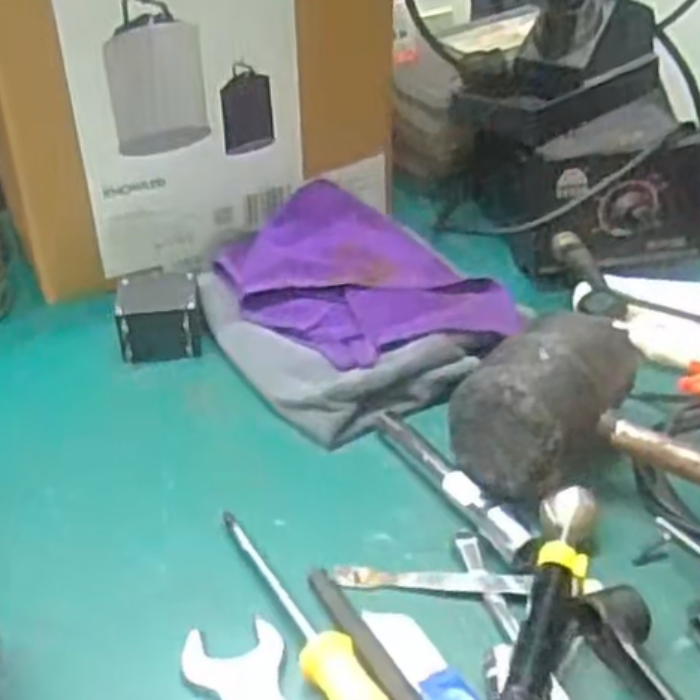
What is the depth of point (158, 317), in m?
0.59
